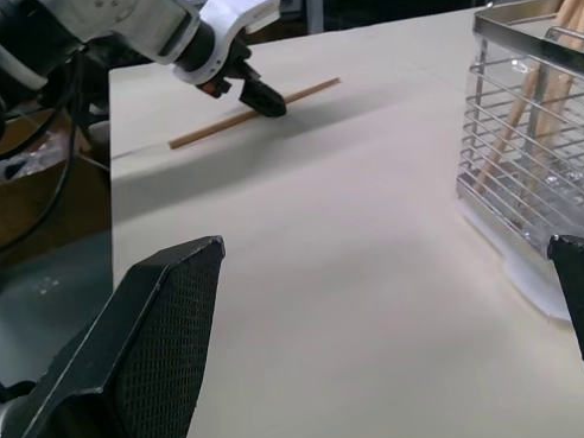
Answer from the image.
What's the distance from my viewpoint to point [359, 116]? 20.5 inches.
is point [522, 226] further away than 5.1 inches from cam
(yes/no) Yes.
Is it the case that point [246, 0] is closer to the camera than point [113, 256]? (yes/no) No.
Say which is nearer to the lens: point [140, 283] or point [160, 19]. Point [140, 283].
Estimate, in the real 3D scene, the distance from point [140, 283] to point [522, 226]. 10.5 inches.
depth of point [230, 197] 15.8 inches.
how far is point [246, 0] from point [230, 197] in real life 7.5 inches.
Roughly how far is point [113, 256] from point [359, 116] in the actual scene? 11.9 inches.
